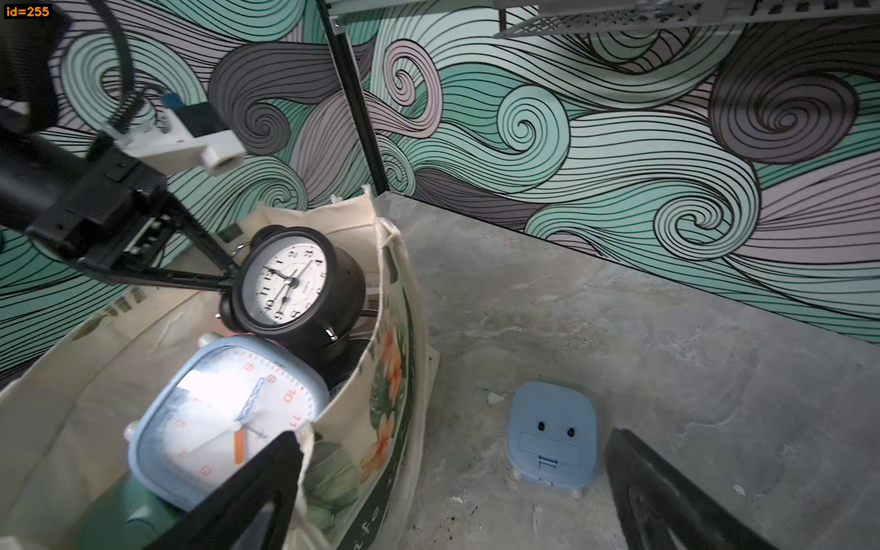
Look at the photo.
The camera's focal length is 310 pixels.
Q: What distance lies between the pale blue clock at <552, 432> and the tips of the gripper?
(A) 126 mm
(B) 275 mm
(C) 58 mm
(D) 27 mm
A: (B)
